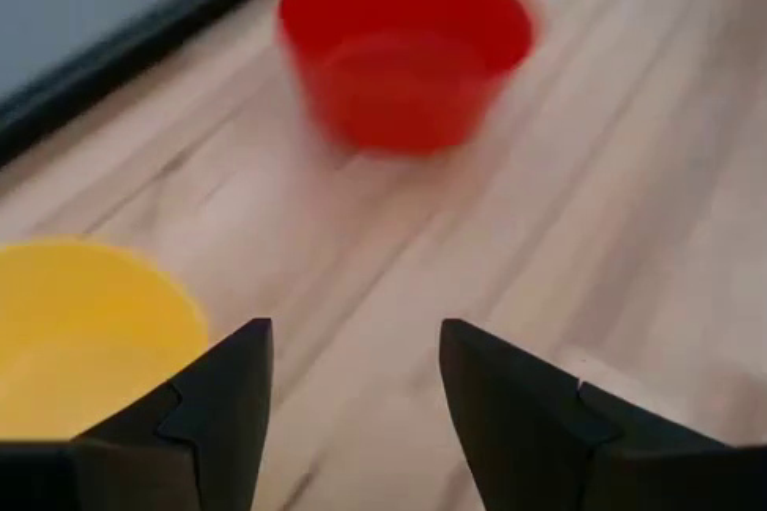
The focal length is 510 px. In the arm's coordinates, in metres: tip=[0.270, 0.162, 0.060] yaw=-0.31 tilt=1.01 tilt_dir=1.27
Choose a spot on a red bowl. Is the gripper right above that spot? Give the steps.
Red bowl: pixel (408, 37)
Spot straight below the gripper: (351, 452)
Gap right in the image ≈ 0.041 m
Gap up in the image ≈ 0.216 m
Image right, in the arm's axes = (cos(yaw), sin(yaw)) = (cos(-0.31), sin(-0.31)) = (0.952, -0.305)
Image up, in the arm's axes = (-sin(yaw), cos(yaw)) = (0.305, 0.952)
Move = gap right × image right + gap up × image up = 0.041 × (0.952, -0.305) + 0.216 × (0.305, 0.952) = (0.105, 0.193) m
Goal = tip + move = (0.270, 0.162) + (0.105, 0.193) = (0.375, 0.355) m
Length of the move = √(0.105² + 0.193²) = 0.220 m
Lined up (within 0.02 m)? 0.220 ≥ 0.02, so no
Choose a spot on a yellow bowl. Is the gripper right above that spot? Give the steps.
Yellow bowl: pixel (37, 333)
Spot straight below the gripper: (351, 452)
Gap right in the image ≈ -0.112 m
Gap up in the image ≈ 0.039 m
Image right, in the arm's axes = (cos(yaw), sin(yaw)) = (cos(-0.31), sin(-0.31)) = (0.952, -0.305)
Image up, in the arm's axes = (-sin(yaw), cos(yaw)) = (0.305, 0.952)
Move = gap right × image right + gap up × image up = -0.112 × (0.952, -0.305) + 0.039 × (0.305, 0.952) = (-0.095, 0.071) m
Goal = tip + move = (0.270, 0.162) + (-0.095, 0.071) = (0.175, 0.233) m
Length of the move = √((-0.095)² + 0.071²) = 0.119 m
Lined up (within 0.02 m)? 0.119 ≥ 0.02, so no
